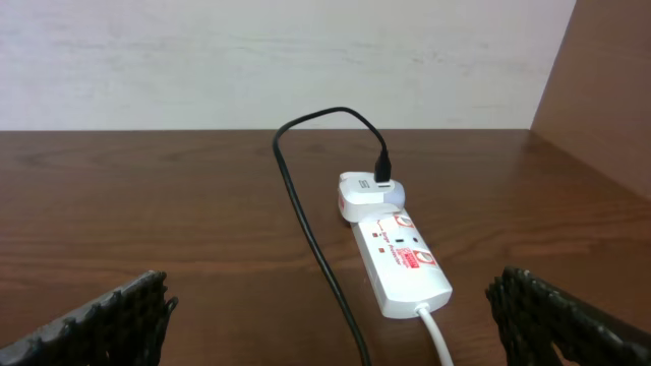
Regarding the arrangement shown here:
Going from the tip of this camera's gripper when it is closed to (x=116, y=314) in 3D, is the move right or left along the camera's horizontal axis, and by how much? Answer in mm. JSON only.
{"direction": "left", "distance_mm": 46}

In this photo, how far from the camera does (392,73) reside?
0.60m

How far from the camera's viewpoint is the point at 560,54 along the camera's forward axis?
616 millimetres

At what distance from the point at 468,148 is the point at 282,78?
13.87 inches

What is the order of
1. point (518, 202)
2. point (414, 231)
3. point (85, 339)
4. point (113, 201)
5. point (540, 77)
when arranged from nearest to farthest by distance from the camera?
1. point (85, 339)
2. point (414, 231)
3. point (113, 201)
4. point (518, 202)
5. point (540, 77)

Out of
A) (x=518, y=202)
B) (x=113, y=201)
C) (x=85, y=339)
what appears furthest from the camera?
(x=518, y=202)

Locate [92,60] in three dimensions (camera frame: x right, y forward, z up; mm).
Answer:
(-359, 509, 189)

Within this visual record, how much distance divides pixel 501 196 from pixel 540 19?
36.7cm

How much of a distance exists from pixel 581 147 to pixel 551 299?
0.66 metres

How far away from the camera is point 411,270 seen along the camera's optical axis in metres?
0.29

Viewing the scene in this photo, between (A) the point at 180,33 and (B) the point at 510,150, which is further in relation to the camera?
(B) the point at 510,150

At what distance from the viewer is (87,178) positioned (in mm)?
442

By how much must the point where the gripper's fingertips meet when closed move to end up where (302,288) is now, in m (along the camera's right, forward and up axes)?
(-0.018, 0.203, -0.062)

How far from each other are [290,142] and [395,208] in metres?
0.27

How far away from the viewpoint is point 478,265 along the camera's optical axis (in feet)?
1.11

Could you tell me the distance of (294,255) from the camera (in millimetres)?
333

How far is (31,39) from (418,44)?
0.61 meters

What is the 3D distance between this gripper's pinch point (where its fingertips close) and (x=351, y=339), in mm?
186

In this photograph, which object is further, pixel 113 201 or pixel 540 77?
pixel 540 77

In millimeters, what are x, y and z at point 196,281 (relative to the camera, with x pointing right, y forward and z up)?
(-114, 299, -91)

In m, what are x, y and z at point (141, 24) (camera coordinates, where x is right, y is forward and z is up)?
(-0.274, 0.497, 0.238)

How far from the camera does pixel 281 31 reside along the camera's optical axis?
1.744ft

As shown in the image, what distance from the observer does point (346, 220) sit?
0.36m

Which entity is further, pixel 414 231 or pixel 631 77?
pixel 631 77

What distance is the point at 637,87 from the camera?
0.49 meters

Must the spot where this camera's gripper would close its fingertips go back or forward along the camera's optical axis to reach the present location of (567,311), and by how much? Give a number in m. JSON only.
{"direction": "back", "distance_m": 0.028}

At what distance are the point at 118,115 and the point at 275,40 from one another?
29.5cm
